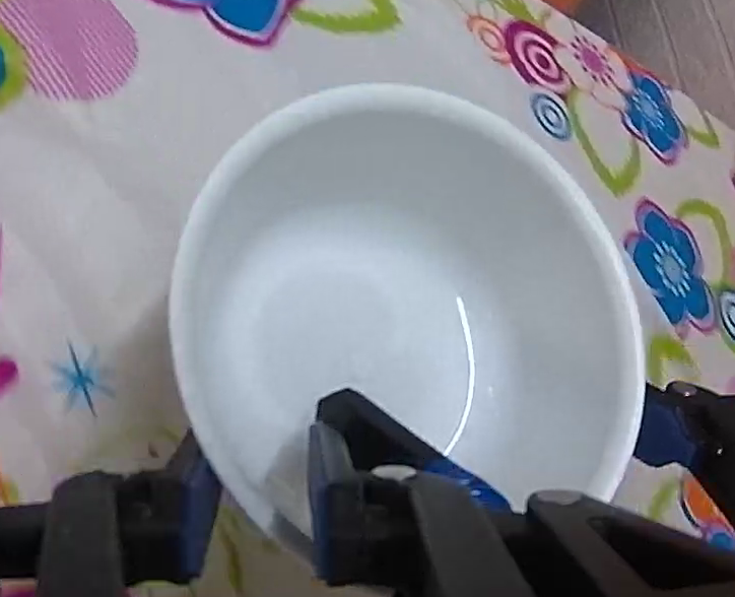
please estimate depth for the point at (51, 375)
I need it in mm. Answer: 199 millimetres
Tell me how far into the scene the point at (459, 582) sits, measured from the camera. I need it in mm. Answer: 76 millimetres
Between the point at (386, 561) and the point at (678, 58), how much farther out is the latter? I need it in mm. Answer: 760 millimetres
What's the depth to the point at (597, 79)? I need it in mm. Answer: 427 millimetres
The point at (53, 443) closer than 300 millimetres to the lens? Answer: yes
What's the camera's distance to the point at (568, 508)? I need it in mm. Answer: 97 millimetres
